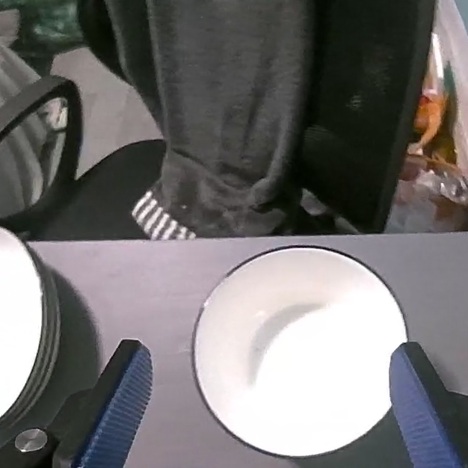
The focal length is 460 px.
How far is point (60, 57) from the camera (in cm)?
138.6
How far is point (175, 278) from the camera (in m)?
0.34
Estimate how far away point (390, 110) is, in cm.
31.2
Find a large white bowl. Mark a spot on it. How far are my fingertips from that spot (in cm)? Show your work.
Where the fingertips would meet: pixel (276, 366), depth ≈ 12.9 cm
Large white bowl: pixel (299, 333), depth ≈ 30.0 cm
Ahead = object depth - fingertip depth = 30.0 - 12.9 = 17.1 cm
Right of the fingertips ≈ 1.6 cm
Down from the fingertips ≈ 2.6 cm
Distance = √(ahead² + right² + down²) = √(17.1² + 1.6² + 2.6²) = 17.4 cm
